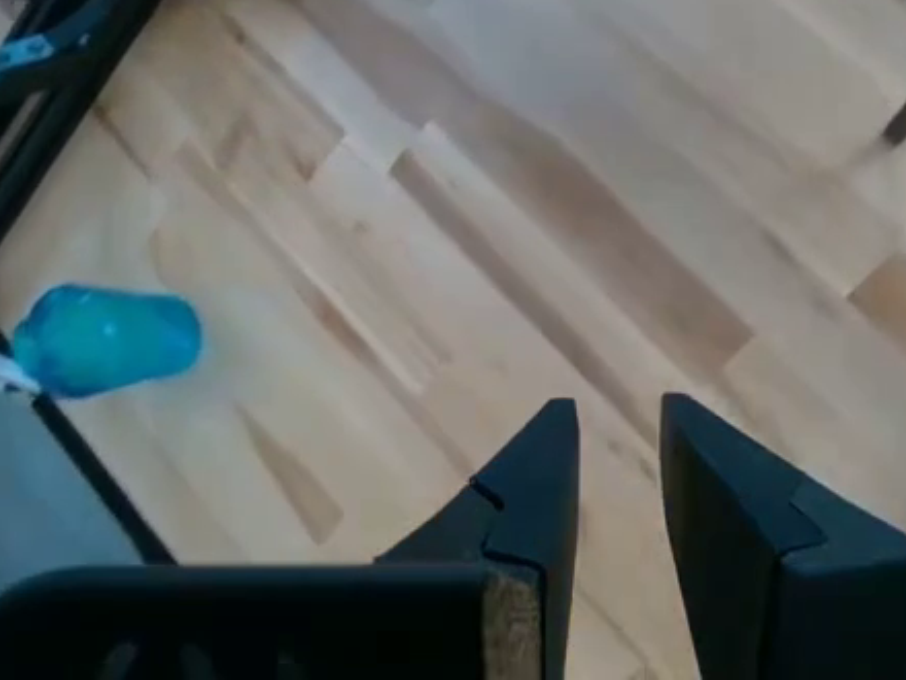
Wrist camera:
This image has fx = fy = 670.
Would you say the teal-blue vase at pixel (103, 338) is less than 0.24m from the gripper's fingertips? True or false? false
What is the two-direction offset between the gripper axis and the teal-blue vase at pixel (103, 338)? 0.280m to the left, 0.100m down
